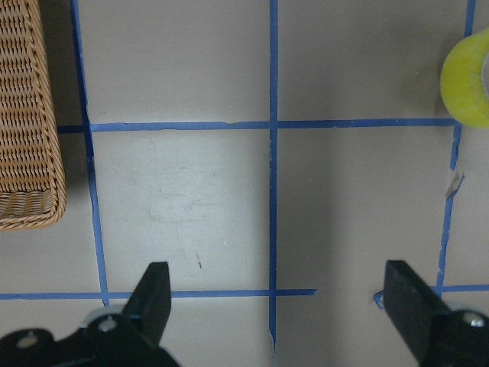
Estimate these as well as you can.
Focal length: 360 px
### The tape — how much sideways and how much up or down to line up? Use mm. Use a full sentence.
For the TCP to aim directly at the tape, the required in-plane correction is 212 mm right and 84 mm up.

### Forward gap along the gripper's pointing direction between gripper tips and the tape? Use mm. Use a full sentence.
To be level with the tape, the gripper must still advance 250 mm.

